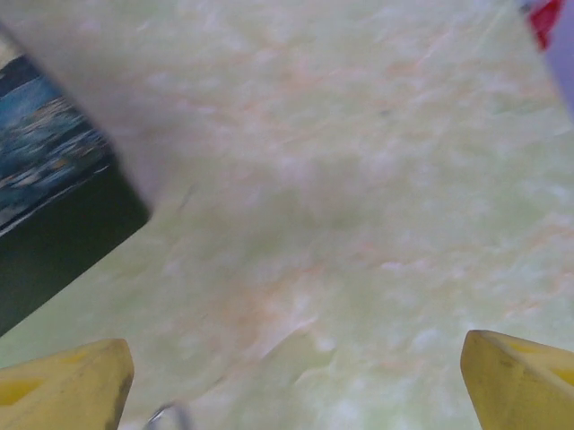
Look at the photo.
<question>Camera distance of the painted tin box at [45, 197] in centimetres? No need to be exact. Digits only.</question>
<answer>17</answer>
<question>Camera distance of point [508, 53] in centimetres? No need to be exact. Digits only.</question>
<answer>37</answer>
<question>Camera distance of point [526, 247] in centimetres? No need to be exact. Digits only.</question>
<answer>28</answer>
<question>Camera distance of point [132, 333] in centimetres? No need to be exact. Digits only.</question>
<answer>23</answer>
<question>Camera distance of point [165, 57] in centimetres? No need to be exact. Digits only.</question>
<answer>32</answer>
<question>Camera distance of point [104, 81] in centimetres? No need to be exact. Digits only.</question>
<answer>31</answer>
